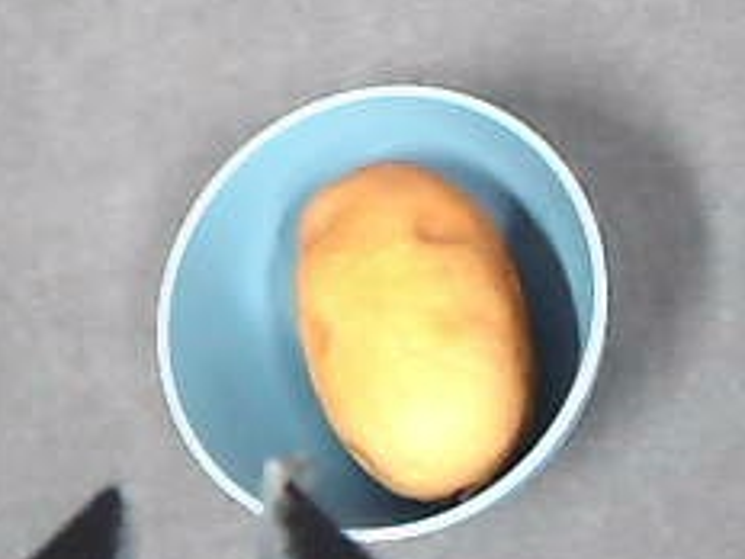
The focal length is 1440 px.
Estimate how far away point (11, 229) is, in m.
0.49
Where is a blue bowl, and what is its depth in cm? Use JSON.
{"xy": [239, 342], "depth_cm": 41.1}
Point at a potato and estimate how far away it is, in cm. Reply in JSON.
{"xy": [412, 329], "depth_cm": 35.5}
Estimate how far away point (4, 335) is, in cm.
48.3
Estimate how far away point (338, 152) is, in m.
0.40
